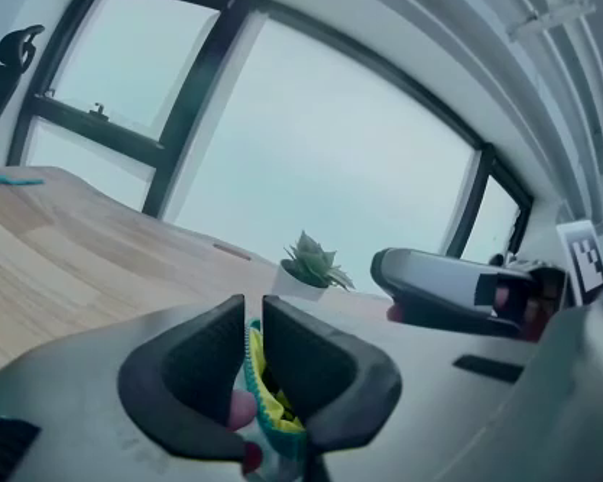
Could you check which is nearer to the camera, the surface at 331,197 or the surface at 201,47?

The surface at 201,47.

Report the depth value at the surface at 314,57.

Around 82.4cm.

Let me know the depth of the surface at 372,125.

Around 101.0cm.

